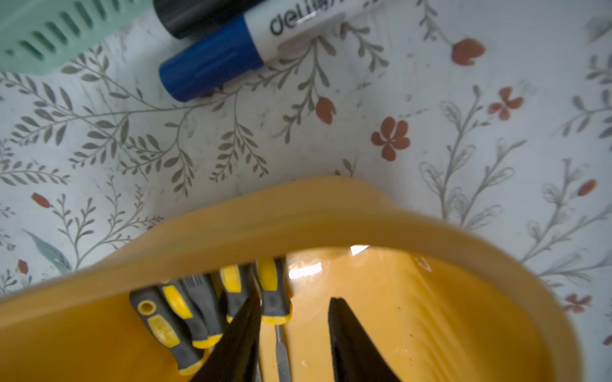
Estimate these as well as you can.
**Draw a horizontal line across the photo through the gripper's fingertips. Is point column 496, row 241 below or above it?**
Above

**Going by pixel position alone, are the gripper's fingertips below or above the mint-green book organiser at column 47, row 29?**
Below

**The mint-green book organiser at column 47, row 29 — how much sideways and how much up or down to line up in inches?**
Left by 3.4 inches and up by 4.0 inches

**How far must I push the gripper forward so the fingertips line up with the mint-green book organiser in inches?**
1.0 inches

